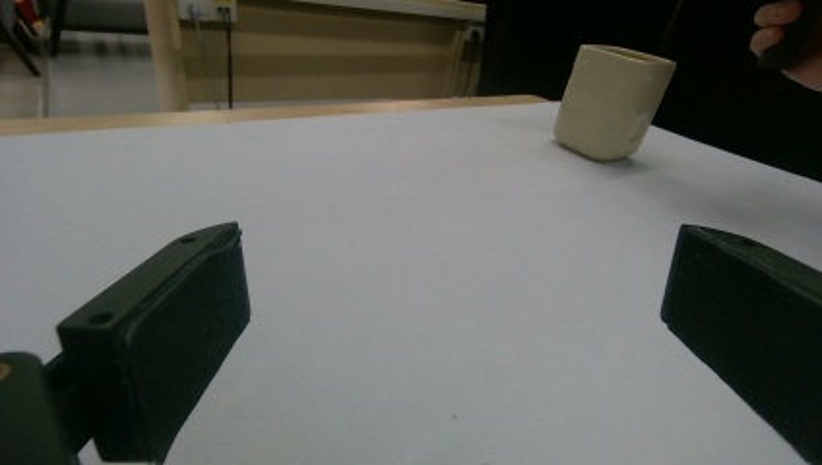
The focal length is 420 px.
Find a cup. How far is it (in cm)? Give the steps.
Pixel: (621, 76)
Edges: (566, 88), (652, 117)
Apparent size = sqrt((652 - 566)**2 + (117 - 88)**2) = 91 px
Physical size ~ 9.6 cm
Distance from the camera = focal length * physical size / apparent size = 420 * 9.6 / 91 = 44.3 cm
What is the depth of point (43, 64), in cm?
264.5
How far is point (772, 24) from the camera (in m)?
0.358
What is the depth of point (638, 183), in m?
0.427
